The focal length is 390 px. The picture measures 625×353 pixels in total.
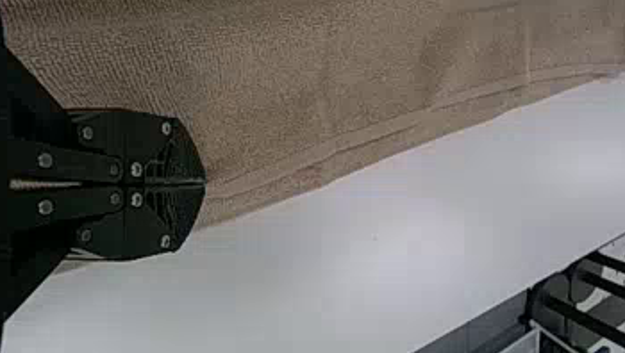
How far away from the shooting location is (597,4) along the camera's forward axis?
0.34m

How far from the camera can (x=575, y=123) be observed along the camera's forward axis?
0.39 metres

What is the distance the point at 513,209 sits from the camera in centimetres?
38.0

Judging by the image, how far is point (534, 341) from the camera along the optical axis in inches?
71.87

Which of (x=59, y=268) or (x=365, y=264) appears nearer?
(x=59, y=268)

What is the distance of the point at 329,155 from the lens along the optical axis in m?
0.27

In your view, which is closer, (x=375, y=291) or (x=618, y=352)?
(x=375, y=291)

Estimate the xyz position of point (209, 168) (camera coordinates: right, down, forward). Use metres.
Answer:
(-0.060, -0.005, 0.231)

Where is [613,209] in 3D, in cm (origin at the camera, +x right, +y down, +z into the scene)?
(38.1, 4.2, 46.4)

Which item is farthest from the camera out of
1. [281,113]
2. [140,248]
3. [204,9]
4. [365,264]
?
[365,264]

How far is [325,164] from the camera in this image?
269mm

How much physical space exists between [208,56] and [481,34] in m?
0.21

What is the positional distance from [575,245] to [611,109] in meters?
0.16

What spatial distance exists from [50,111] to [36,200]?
3.2 centimetres

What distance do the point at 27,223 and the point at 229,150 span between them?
0.401 feet

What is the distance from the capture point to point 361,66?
0.26m

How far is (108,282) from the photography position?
9.26 inches

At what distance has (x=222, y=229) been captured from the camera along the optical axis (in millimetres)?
258

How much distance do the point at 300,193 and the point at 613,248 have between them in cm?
265.1

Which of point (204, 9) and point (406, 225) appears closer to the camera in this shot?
point (204, 9)

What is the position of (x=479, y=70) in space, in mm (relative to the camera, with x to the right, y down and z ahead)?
(134, -85, 303)

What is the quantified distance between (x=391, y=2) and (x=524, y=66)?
15.0 centimetres

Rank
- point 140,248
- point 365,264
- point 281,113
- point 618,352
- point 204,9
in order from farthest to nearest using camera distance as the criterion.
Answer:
point 618,352 → point 365,264 → point 281,113 → point 204,9 → point 140,248
